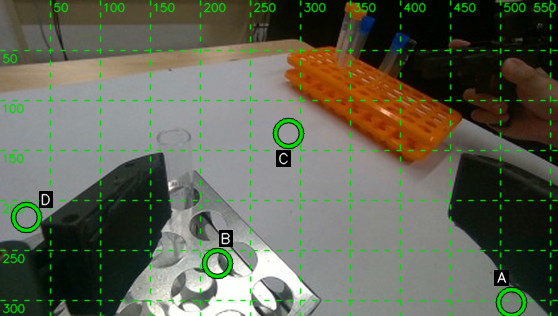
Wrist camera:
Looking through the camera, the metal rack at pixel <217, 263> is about 0.130m away.
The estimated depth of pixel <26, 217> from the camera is 0.201m.
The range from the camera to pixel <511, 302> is 0.238m.
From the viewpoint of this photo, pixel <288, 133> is 0.357m away.
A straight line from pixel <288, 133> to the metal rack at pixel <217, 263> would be 0.243m long.
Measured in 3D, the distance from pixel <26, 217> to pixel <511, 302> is 0.384m.
